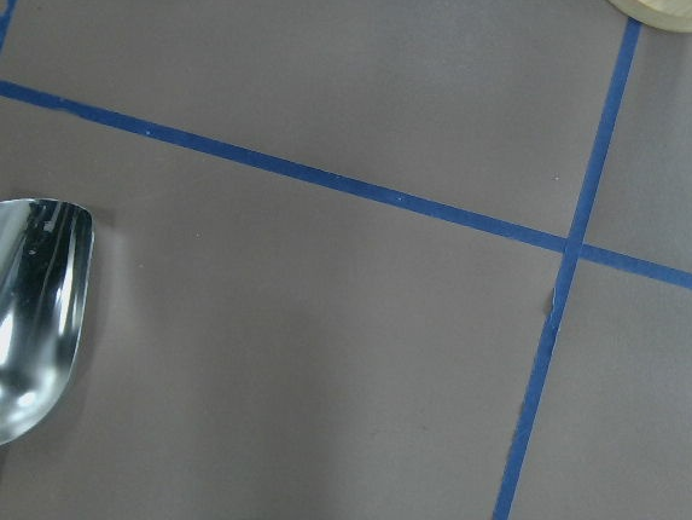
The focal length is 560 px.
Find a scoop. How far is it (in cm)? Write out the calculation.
Pixel: (46, 235)
Opposite edges: (46, 200), (46, 414)
Size in pixels = 414 − 200 = 214 px
Physical size ≈ 13.1 cm
Distance from the camera = focal length × physical size / size in pixels = 560 × 13.1 / 214 = 34.3 cm
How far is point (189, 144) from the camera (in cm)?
36.5
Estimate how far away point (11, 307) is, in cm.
33.7
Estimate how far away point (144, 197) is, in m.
0.364
